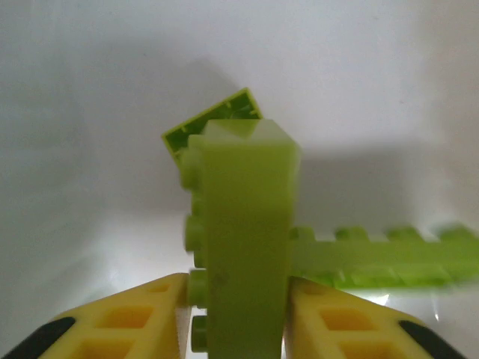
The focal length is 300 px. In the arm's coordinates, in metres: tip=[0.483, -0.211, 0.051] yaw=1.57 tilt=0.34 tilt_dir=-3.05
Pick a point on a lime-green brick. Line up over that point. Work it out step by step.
Lime-green brick: pixel (243, 225)
Spot straight below the gripper: (237, 289)
Gap right in the picture ≈ 0.002 m
Gap up in the picture ≈ 0.028 m
Picture right, in the arm's axes = (cos(yaw), sin(yaw)) = (cos(1.57), sin(1.57)) = (0.001, 1.000)
Picture up, in the arm's axes = (-sin(yaw), cos(yaw)) = (-1.000, 0.001)
Move = gap right × picture right + gap up × picture up = 0.002 × (0.001, 1.000) + 0.028 × (-1.000, 0.001) = (-0.028, 0.002) m
Target = tip + move = (0.483, -0.211) + (-0.028, 0.002) = (0.455, -0.209) m
Distance to move = √((-0.028)² + 0.002²) = 0.028 m
Lined up to begin with (within 0.02 m)? 0.028 ≥ 0.02, so no
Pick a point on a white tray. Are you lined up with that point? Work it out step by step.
White tray: pixel (359, 83)
Spot straight below the gripper: (237, 289)
Gap right in the picture ≈ 0.043 m
Gap up in the picture ≈ 0.068 m
Picture right, in the arm's axes = (cos(yaw), sin(yaw)) = (cos(1.57), sin(1.57)) = (0.001, 1.000)
Picture up, in the arm's axes = (-sin(yaw), cos(yaw)) = (-1.000, 0.001)
Move = gap right × picture right + gap up × picture up = 0.043 × (0.001, 1.000) + 0.068 × (-1.000, 0.001) = (-0.068, 0.043) m
Target = tip + move = (0.483, -0.211) + (-0.068, 0.043) = (0.415, -0.168) m
Distance to move = √((-0.068)² + 0.043²) = 0.080 m
Lined up (within 0.02 m)? 0.080 ≥ 0.02, so no
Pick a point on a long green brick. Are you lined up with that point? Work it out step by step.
Long green brick: pixel (389, 255)
Spot straight below the gripper: (237, 289)
Gap right in the picture ≈ 0.044 m
Gap up in the picture ≈ 0.014 m
Picture right, in the arm's axes = (cos(yaw), sin(yaw)) = (cos(1.57), sin(1.57)) = (0.001, 1.000)
Picture up, in the arm's axes = (-sin(yaw), cos(yaw)) = (-1.000, 0.001)
Move = gap right × picture right + gap up × picture up = 0.044 × (0.001, 1.000) + 0.014 × (-1.000, 0.001) = (-0.014, 0.044) m
Target = tip + move = (0.483, -0.211) + (-0.014, 0.044) = (0.469, -0.167) m
Distance to move = √((-0.014)² + 0.044²) = 0.046 m
Lined up (within 0.02 m)? 0.046 ≥ 0.02, so no
